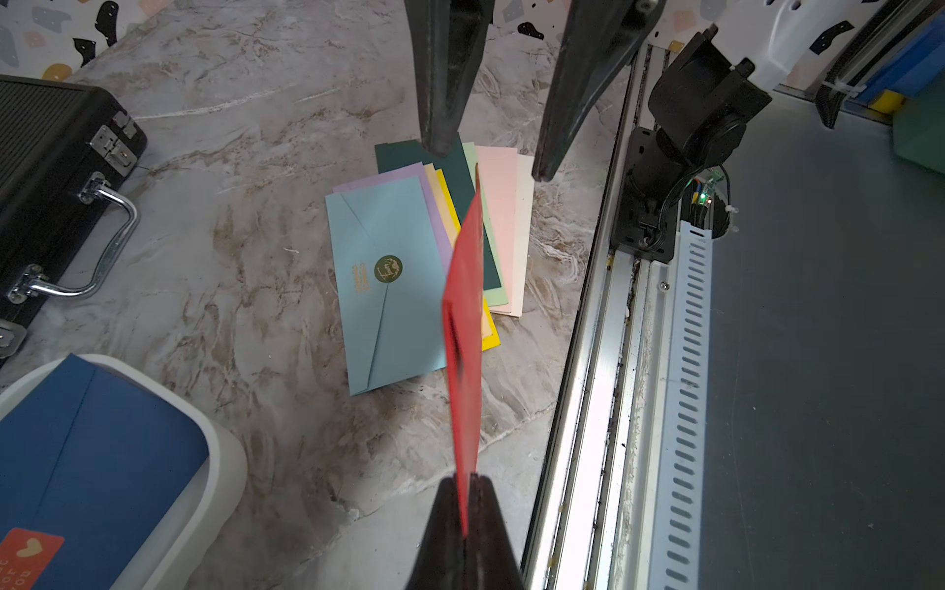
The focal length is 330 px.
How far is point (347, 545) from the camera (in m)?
0.25
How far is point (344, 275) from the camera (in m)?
0.35
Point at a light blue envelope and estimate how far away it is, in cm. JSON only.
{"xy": [389, 267], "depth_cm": 35.4}
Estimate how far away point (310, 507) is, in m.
0.26
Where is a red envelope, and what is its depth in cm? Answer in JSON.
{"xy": [460, 326], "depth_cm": 9.7}
